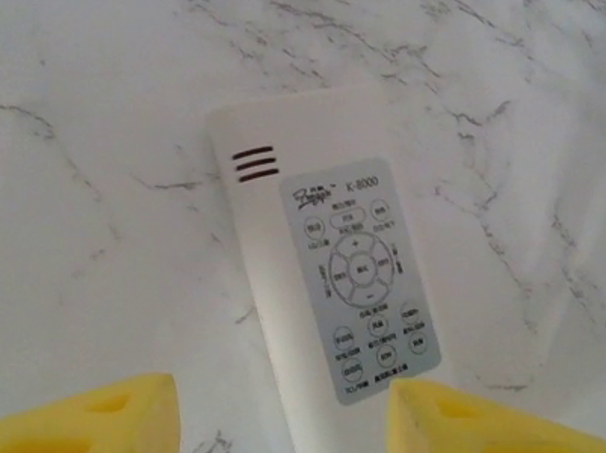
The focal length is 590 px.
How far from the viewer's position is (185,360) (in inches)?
6.03

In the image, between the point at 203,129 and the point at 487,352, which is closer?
the point at 203,129

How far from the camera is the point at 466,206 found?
20.5cm

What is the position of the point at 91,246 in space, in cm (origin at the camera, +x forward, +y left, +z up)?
(14.6, 5.3, -0.5)

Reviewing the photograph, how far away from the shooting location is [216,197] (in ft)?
0.537

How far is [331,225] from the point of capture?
0.519 feet

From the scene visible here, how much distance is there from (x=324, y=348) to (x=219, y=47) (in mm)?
90

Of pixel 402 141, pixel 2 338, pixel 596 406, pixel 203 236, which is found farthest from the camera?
pixel 596 406

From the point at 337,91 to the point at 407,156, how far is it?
3.8cm

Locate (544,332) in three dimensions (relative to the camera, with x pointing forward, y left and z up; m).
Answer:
(0.213, -0.086, -0.038)

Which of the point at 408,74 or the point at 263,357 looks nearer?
the point at 263,357

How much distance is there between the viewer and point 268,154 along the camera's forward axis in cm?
15.7

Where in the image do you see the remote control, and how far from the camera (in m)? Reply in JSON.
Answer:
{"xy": [319, 346], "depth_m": 0.151}

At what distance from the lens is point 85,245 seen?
14.6 centimetres

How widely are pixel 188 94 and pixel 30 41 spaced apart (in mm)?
42

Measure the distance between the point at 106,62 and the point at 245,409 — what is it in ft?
0.328

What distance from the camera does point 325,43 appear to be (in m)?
0.188

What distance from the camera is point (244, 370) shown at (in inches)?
6.30
